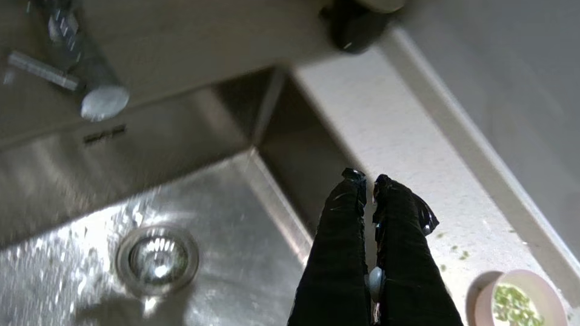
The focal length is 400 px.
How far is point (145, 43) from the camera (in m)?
0.489
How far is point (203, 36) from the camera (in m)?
0.529
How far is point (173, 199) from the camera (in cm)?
65.2
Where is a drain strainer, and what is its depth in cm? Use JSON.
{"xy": [159, 249], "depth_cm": 61.7}
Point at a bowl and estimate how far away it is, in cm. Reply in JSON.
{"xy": [525, 280], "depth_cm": 52.8}
